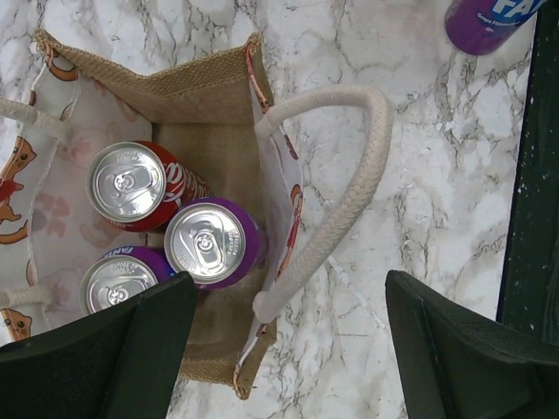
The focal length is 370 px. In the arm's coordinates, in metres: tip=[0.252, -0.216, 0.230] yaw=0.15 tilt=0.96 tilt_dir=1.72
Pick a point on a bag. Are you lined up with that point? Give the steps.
Bag: pixel (204, 109)
Going straight down, the gripper lands at: (290, 279)
Error right in the image ≈ -0.069 m
Error up in the image ≈ 0.122 m
Image right, in the arm's axes = (cos(yaw), sin(yaw)) = (cos(0.15), sin(0.15)) = (0.989, 0.149)
Image up, in the arm's axes = (-sin(yaw), cos(yaw)) = (-0.149, 0.989)
Move = error right × image right + error up × image up = -0.069 × (0.989, 0.149) + 0.122 × (-0.149, 0.989) = (-0.086, 0.110) m
Goal = tip + move = (0.252, -0.216) + (-0.086, 0.110) = (0.166, -0.106) m
Length of the move = √((-0.086)² + 0.110²) = 0.140 m
Lined up (within 0.02 m)? 0.140 ≥ 0.02, so no
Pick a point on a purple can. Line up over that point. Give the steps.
Purple can: pixel (214, 242)
Going straight down, the gripper lands at: (290, 279)
Error right in the image ≈ -0.054 m
Error up in the image ≈ 0.021 m
Image right, in the arm's axes = (cos(yaw), sin(yaw)) = (cos(0.15), sin(0.15)) = (0.989, 0.149)
Image up, in the arm's axes = (-sin(yaw), cos(yaw)) = (-0.149, 0.989)
Move = error right × image right + error up × image up = -0.054 × (0.989, 0.149) + 0.021 × (-0.149, 0.989) = (-0.057, 0.013) m
Goal = tip + move = (0.252, -0.216) + (-0.057, 0.013) = (0.195, -0.203) m
Length of the move = √((-0.057)² + 0.013²) = 0.058 m
Lined up already (within 0.02 m)? 0.058 ≥ 0.02, so no
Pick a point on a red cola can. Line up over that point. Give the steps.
Red cola can: pixel (138, 185)
Going straight down, the gripper lands at: (290, 279)
Error right in the image ≈ -0.105 m
Error up in the image ≈ 0.060 m
Image right, in the arm's axes = (cos(yaw), sin(yaw)) = (cos(0.15), sin(0.15)) = (0.989, 0.149)
Image up, in the arm's axes = (-sin(yaw), cos(yaw)) = (-0.149, 0.989)
Move = error right × image right + error up × image up = -0.105 × (0.989, 0.149) + 0.060 × (-0.149, 0.989) = (-0.113, 0.044) m
Goal = tip + move = (0.252, -0.216) + (-0.113, 0.044) = (0.139, -0.172) m
Length of the move = √((-0.113)² + 0.044²) = 0.121 m
Lined up already (within 0.02 m)? 0.121 ≥ 0.02, so no
